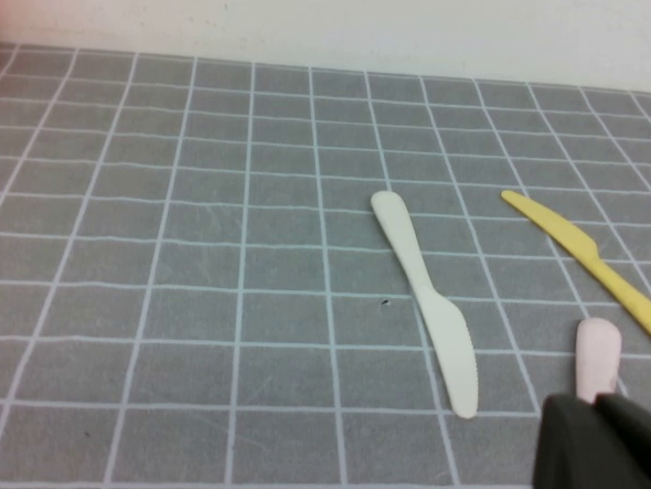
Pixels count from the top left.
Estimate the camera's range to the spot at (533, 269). 0.418 m
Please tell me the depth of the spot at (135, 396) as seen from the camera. 0.311 m
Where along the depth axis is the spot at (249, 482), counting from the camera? 0.284 m
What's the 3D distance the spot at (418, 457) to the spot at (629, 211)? 0.276 m
